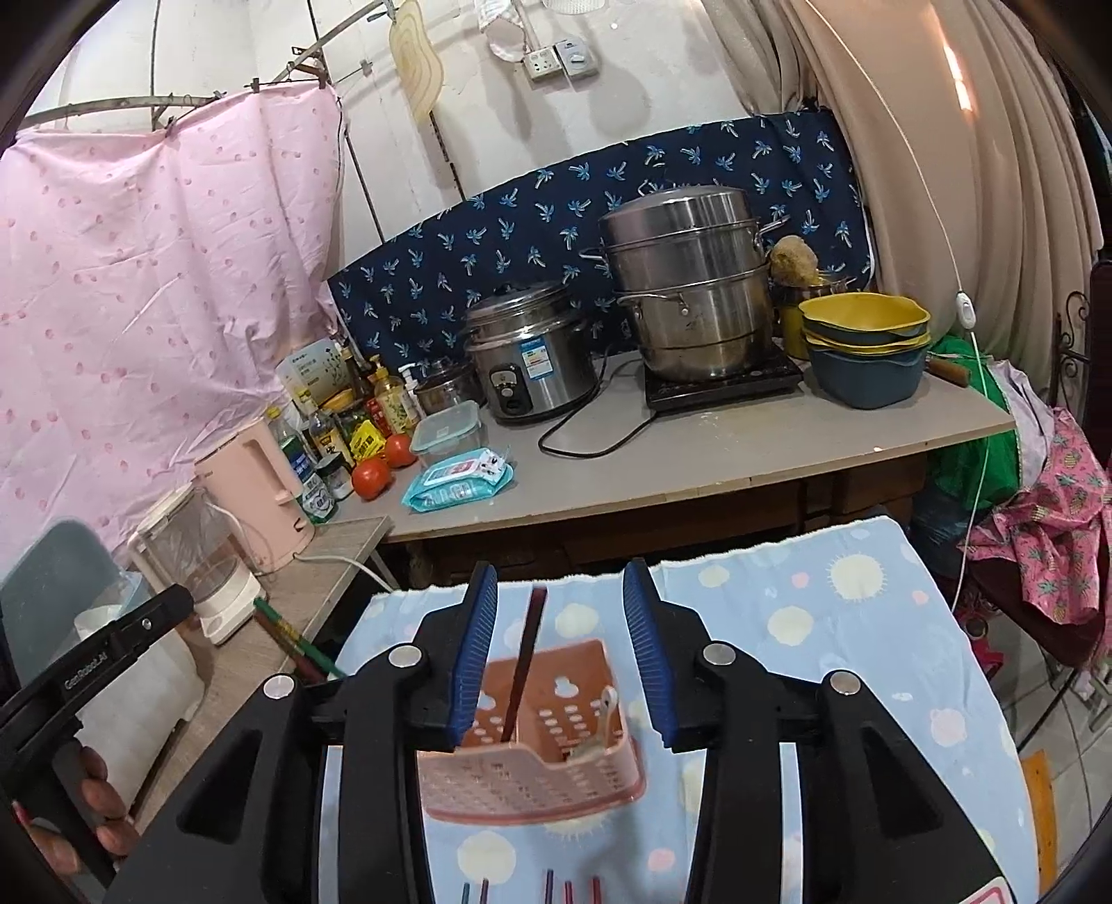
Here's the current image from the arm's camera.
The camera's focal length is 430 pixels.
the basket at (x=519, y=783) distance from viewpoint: 214 mm
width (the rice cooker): 235 mm
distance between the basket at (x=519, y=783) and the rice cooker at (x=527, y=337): 721 mm
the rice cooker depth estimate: 784 mm
